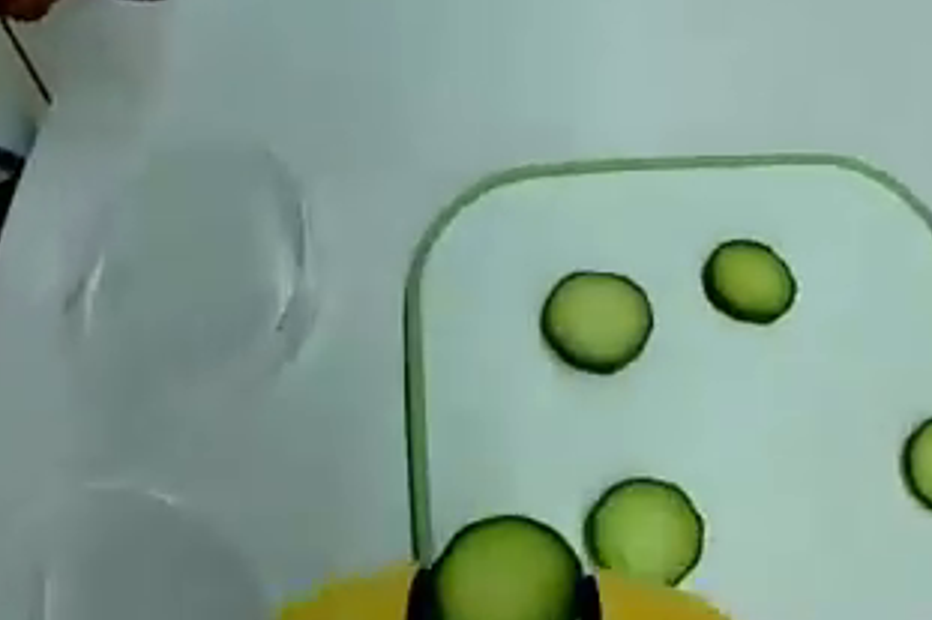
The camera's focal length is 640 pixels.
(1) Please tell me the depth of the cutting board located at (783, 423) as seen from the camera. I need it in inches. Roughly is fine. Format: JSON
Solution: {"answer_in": 7}
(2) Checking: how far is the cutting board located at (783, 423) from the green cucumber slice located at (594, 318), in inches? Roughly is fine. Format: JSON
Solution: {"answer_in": 3}
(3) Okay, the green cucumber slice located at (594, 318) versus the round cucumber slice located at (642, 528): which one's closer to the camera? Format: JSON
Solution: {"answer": "round cucumber slice"}
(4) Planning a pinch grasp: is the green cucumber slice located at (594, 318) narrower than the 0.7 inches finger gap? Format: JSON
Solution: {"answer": false}
